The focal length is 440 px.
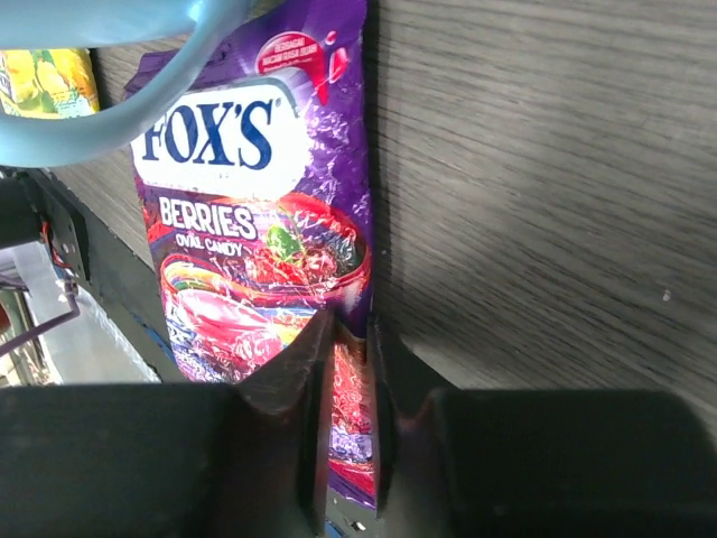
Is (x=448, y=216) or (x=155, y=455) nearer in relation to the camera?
(x=155, y=455)

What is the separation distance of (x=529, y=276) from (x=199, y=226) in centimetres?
11.3

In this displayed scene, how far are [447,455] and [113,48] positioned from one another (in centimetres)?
26.5

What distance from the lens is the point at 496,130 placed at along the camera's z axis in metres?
0.10

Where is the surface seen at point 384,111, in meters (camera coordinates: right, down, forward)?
(0.007, -0.043, 0.121)

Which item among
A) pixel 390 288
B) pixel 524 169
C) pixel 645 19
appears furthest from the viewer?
pixel 390 288

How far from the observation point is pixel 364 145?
0.395 ft

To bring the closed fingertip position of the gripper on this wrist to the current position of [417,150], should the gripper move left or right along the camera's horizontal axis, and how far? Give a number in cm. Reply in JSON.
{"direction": "right", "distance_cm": 1.8}

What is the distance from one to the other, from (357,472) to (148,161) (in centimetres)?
13.8

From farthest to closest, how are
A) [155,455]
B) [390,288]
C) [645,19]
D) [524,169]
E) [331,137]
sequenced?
1. [390,288]
2. [331,137]
3. [524,169]
4. [645,19]
5. [155,455]

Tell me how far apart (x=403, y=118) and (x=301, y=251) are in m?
0.05

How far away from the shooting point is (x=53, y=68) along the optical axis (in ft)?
0.78

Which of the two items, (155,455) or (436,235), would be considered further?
(436,235)

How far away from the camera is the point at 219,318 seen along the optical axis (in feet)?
0.56

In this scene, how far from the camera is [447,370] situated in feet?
0.45

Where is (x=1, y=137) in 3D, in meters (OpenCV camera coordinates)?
(-0.062, -0.023, 0.075)

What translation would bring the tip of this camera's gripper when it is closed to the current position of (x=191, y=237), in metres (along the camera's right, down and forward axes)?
(-0.060, -0.030, 0.014)

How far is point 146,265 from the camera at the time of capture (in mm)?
293

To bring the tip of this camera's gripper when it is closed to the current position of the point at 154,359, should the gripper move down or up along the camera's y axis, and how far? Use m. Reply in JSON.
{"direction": "down", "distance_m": 0.052}

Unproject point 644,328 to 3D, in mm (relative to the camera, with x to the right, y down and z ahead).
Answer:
(61, 13, 94)

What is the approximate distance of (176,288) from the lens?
0.18m

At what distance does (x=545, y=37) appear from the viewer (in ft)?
0.29

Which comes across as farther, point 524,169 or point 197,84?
point 197,84

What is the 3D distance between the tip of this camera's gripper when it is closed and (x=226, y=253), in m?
0.05

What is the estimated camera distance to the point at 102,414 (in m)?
0.03

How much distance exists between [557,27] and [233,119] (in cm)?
9.2

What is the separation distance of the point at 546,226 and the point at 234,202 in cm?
9.6
